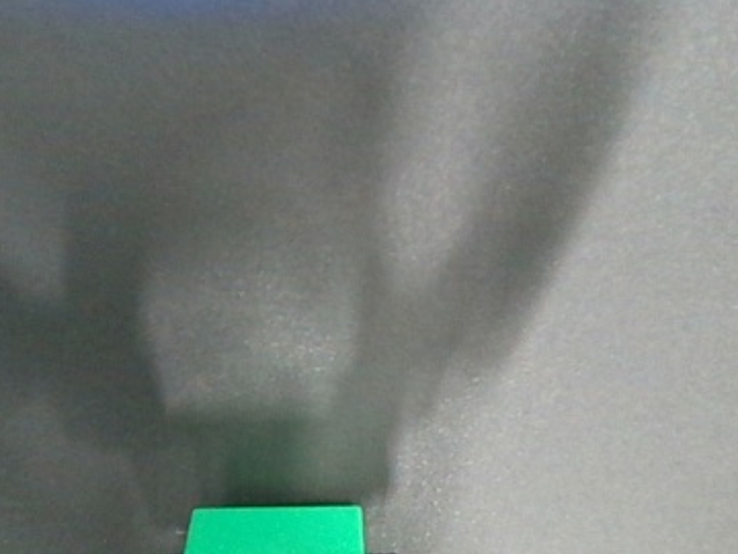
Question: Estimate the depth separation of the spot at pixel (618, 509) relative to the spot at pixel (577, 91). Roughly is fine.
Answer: 4 centimeters

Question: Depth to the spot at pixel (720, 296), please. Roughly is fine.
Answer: 15 centimeters

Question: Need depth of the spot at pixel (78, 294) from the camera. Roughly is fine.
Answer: 14 centimeters

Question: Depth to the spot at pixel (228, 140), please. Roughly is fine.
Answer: 13 centimeters

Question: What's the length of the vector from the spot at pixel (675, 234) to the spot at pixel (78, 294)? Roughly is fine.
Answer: 11 centimeters

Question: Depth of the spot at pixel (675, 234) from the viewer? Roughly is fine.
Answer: 14 centimeters

